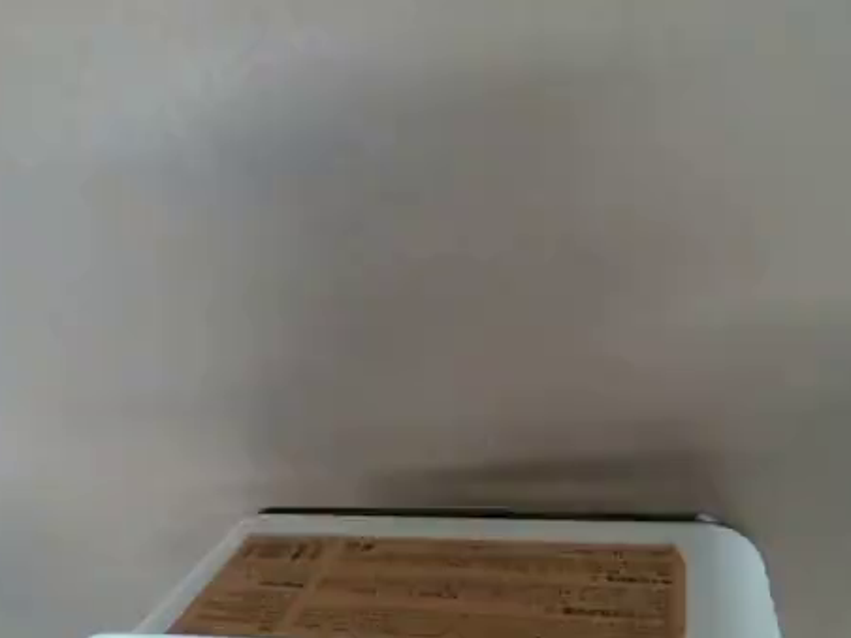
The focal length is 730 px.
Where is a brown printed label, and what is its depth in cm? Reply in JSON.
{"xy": [588, 612], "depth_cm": 20.4}
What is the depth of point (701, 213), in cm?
19.8
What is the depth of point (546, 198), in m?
0.209
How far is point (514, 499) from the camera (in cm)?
26.3
